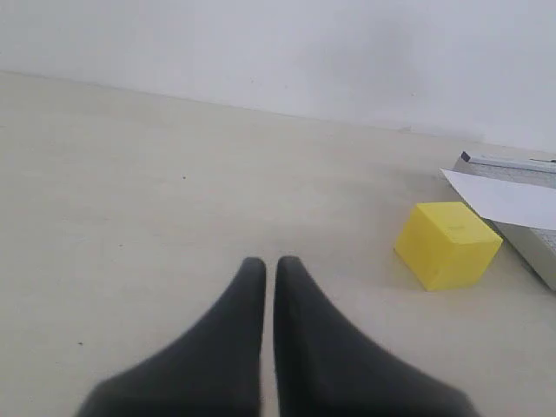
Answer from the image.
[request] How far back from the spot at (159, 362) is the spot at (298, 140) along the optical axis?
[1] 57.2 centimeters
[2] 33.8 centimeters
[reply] 1
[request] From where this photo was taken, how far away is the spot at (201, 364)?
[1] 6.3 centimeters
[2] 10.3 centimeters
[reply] 1
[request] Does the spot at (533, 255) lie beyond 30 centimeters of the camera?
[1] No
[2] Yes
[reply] 2
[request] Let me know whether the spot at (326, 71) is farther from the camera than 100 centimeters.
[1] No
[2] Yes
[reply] 1
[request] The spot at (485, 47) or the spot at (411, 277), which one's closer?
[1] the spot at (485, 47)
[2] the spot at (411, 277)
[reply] 2
